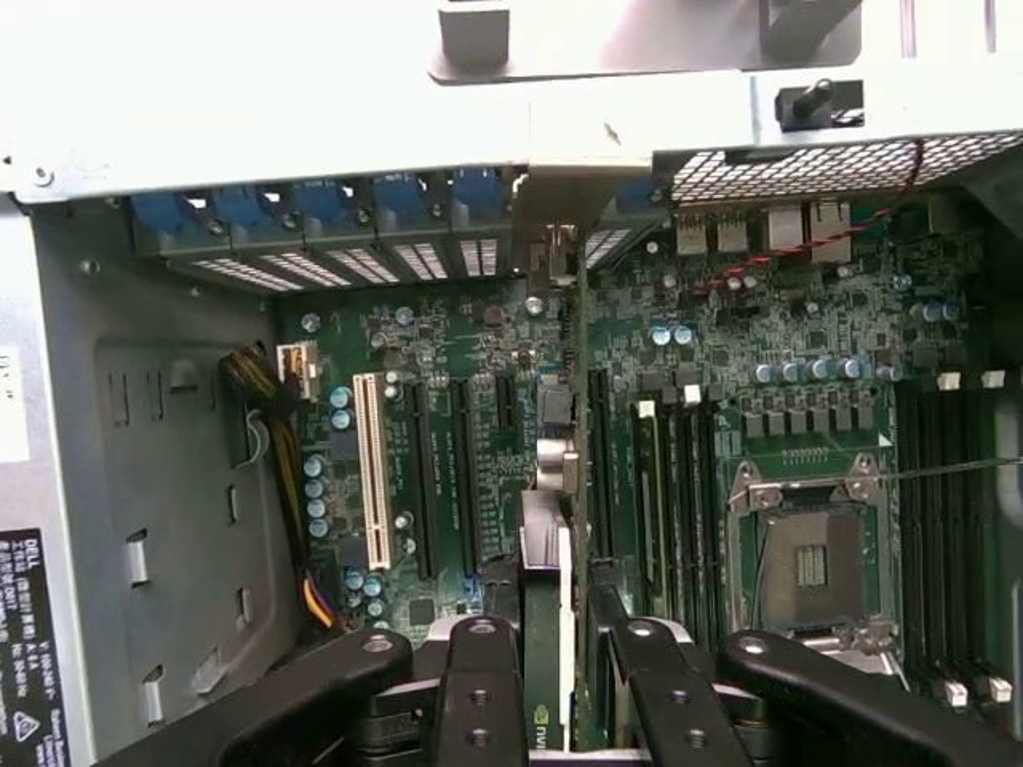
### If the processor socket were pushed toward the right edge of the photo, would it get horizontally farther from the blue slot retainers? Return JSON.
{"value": "yes"}

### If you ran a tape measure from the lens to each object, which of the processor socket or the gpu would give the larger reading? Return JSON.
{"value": "the processor socket"}

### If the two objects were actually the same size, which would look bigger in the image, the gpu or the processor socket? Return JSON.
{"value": "the gpu"}

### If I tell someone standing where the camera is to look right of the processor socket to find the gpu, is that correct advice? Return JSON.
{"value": "no"}

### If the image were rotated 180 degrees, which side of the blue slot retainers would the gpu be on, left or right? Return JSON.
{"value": "left"}

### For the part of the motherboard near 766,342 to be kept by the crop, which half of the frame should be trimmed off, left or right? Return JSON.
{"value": "left"}

